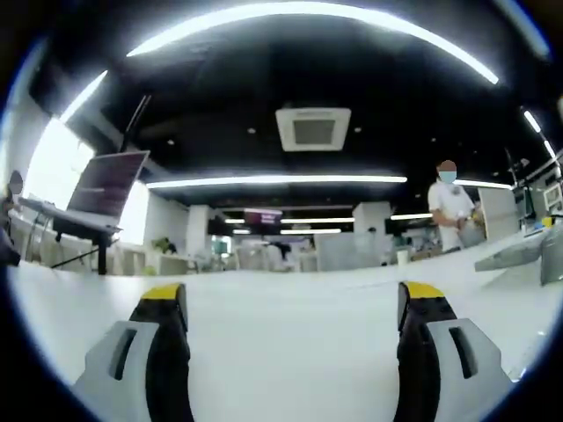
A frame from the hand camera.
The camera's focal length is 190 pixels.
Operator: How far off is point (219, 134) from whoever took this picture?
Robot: About 2.700 meters
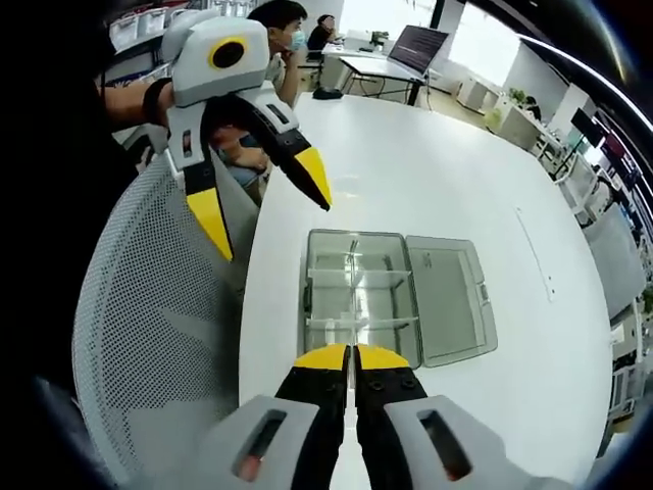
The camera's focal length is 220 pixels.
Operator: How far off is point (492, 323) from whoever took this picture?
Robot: About 0.222 meters
